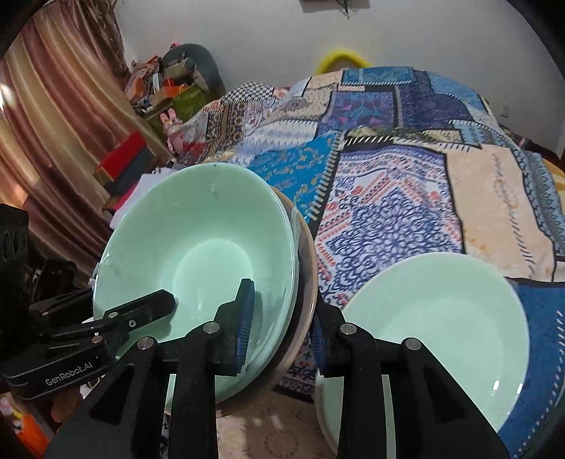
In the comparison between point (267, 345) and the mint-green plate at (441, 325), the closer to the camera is point (267, 345).
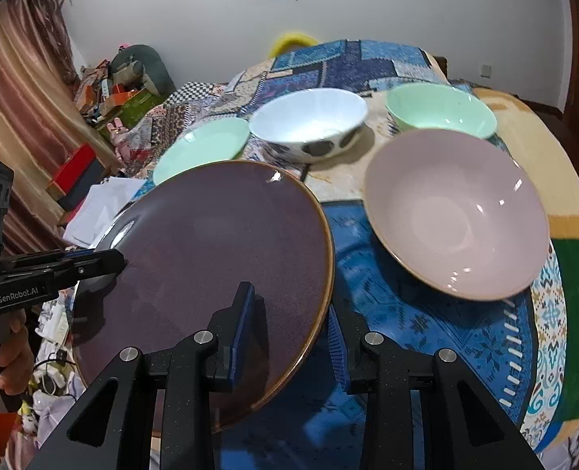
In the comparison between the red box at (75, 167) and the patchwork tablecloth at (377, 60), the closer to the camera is the patchwork tablecloth.
